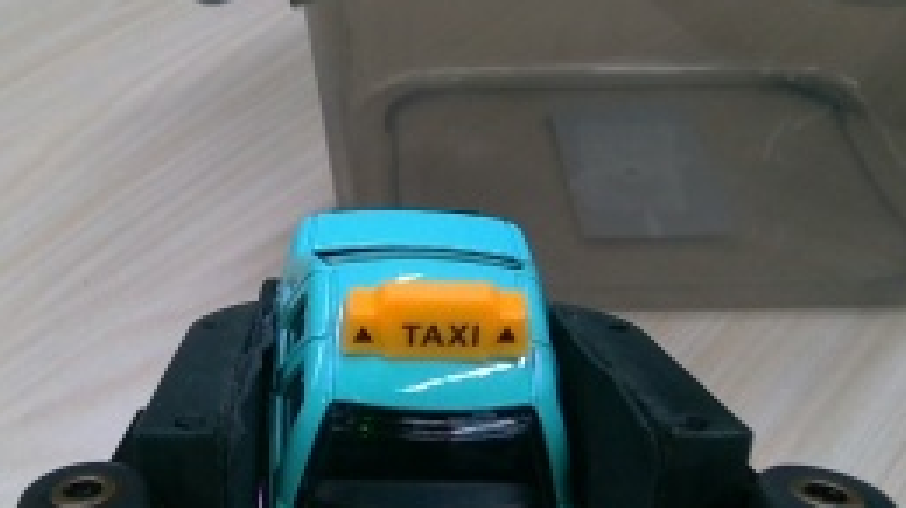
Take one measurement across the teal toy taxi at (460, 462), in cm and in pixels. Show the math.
Physical size ≈ 3.3 cm
Edges: (271, 462), (568, 462)
Size in the image = 568 - 271 = 297 px
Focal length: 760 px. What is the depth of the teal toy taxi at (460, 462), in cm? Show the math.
Depth = focal length · physical size / size in the image = 760 · 3.3 / 297 = 8.4 cm
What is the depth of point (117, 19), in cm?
35.0
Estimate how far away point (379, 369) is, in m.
0.09
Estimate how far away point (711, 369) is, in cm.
22.3
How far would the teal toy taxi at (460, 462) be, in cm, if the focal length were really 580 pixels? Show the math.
Depth = focal length · physical size / size in the image = 580 · 3.3 / 297 = 6.4 cm
